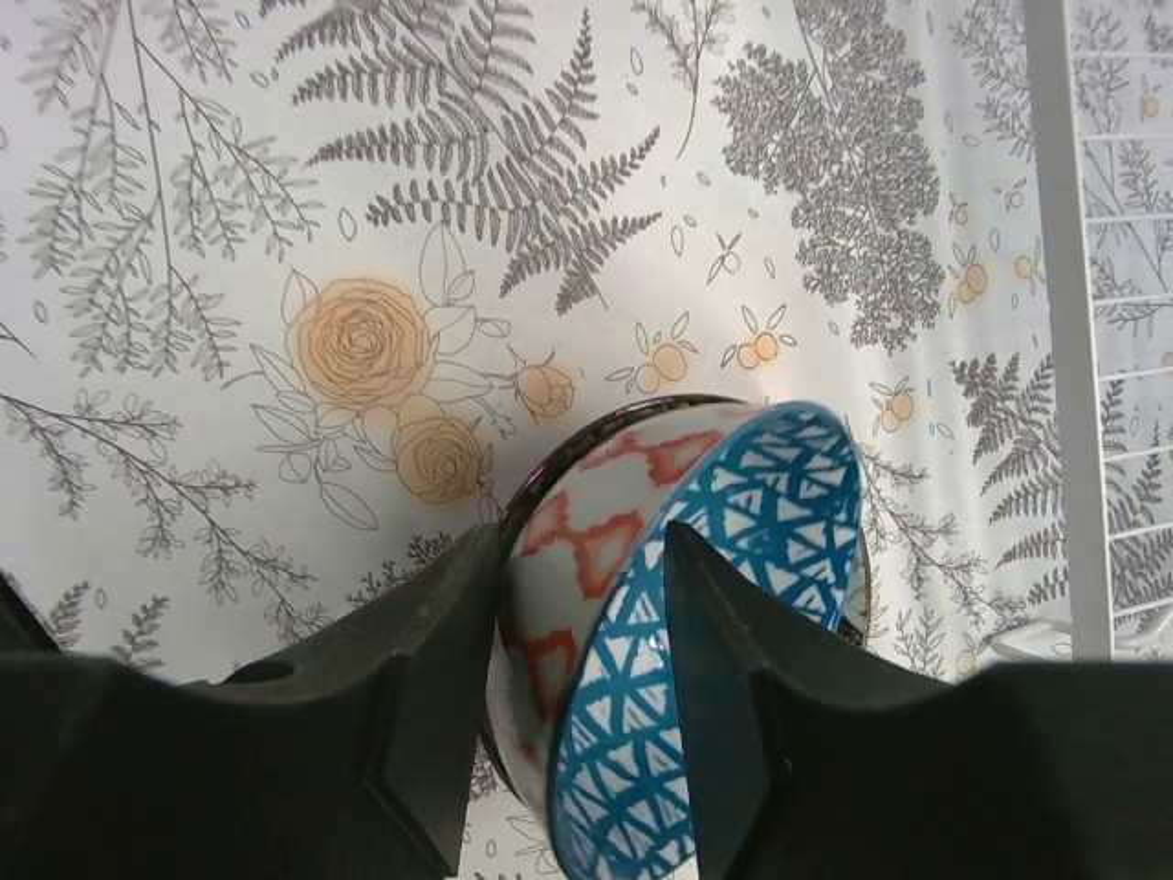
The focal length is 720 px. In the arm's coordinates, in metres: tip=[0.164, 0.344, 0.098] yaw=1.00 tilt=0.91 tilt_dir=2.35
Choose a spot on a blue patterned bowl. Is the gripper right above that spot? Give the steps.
Blue patterned bowl: at (776, 495)
Where the gripper would land: (580, 540)
Offset right in the image ≈ 0.057 m
Offset up in the image ≈ 0.008 m
Image right, in the arm's axes = (cos(yaw), sin(yaw)) = (cos(1.00), sin(1.00)) = (0.540, 0.841)
Image up, in the arm's axes = (-sin(yaw), cos(yaw)) = (-0.841, 0.540)
Move = offset right · image right + offset up · image up = 0.057 · (0.540, 0.841) + 0.008 · (-0.841, 0.540) = (0.024, 0.052) m
Target = tip + move = (0.164, 0.344) + (0.024, 0.052) = (0.188, 0.396) m
Distance to move = √(0.024² + 0.052²) = 0.057 m
Lined up (within 0.02 m)? 0.057 ≥ 0.02, so no
